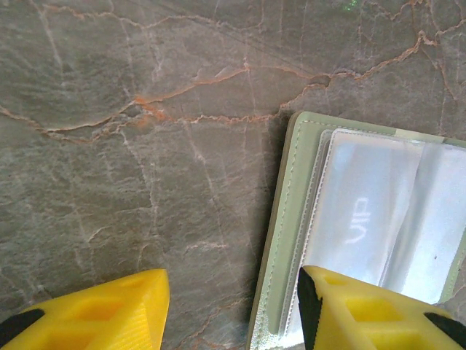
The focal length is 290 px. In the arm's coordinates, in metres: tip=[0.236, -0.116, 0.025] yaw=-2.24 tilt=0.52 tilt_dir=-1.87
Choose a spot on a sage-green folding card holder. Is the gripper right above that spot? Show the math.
Sage-green folding card holder: pixel (319, 140)
Where the gripper would land: (213, 258)
Error right in the picture ~ 0.041 m
Error up in the picture ~ 0.042 m
Picture right, in the arm's axes = (cos(yaw), sin(yaw)) = (cos(-2.24), sin(-2.24)) = (-0.620, -0.784)
Picture up, in the arm's axes = (-sin(yaw), cos(yaw)) = (0.784, -0.620)
Move = error right * picture right + error up * picture up = 0.041 * (-0.620, -0.784) + 0.042 * (0.784, -0.620) = (0.008, -0.058) m
Goal = tip + move = (0.236, -0.116) + (0.008, -0.058) = (0.244, -0.174) m
Length of the move = sqrt(0.008**2 + (-0.058)**2) = 0.059 m
Lined up (within 0.02 m)? 0.059 >= 0.02, so no
